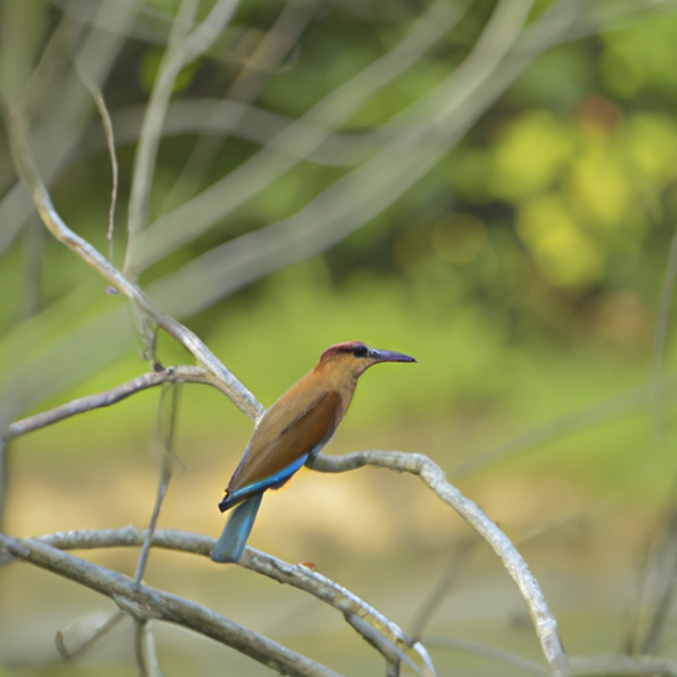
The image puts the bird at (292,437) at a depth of 109.8 centimeters.
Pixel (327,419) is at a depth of 112.2 centimeters.
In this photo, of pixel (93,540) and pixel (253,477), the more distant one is pixel (93,540).
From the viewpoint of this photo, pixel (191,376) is 119.1 centimeters away.
